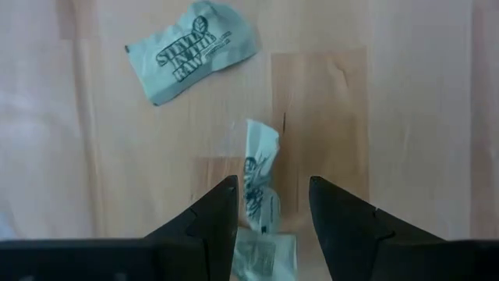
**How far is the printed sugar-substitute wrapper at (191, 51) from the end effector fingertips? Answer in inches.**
2.9 in

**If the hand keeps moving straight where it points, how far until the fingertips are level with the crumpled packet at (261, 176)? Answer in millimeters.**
6 mm

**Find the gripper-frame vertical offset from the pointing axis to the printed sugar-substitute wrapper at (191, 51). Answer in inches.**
up 2.2 in

